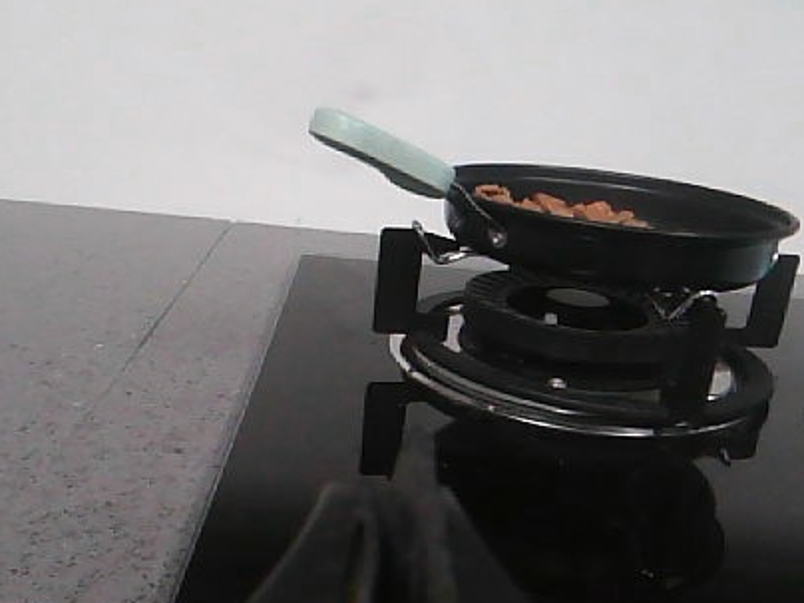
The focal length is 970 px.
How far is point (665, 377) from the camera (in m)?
0.418
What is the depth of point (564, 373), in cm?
42.3
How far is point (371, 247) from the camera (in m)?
0.699
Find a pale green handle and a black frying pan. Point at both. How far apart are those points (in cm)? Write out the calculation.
Pale green handle: pixel (381, 148), depth ≈ 36.3 cm
Black frying pan: pixel (625, 231), depth ≈ 37.5 cm
Difference in the image plane ≈ 9.8 cm
Depth difference = 37.5 - 36.3 = 1.2 cm
Straight-line distance = √(difference in the image plane² + depth difference²) = √(9.8² + 1.2²) = 9.9 cm
